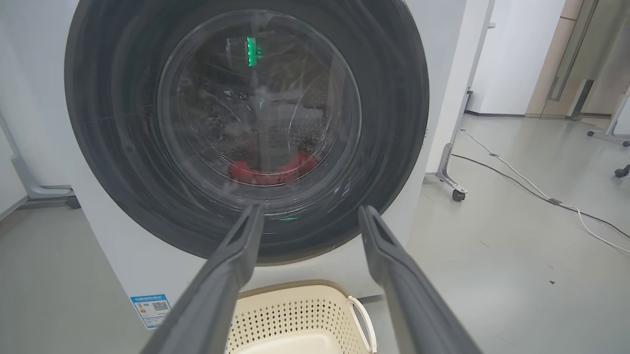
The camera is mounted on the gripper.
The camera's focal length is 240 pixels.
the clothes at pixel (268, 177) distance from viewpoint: 47 centimetres
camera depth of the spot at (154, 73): 30 centimetres
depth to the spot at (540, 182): 134 centimetres
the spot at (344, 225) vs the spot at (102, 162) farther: the spot at (344, 225)
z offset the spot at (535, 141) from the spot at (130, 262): 170 centimetres
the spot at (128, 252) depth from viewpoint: 39 centimetres
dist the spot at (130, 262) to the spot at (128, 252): 2 centimetres
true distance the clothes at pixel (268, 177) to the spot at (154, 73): 24 centimetres
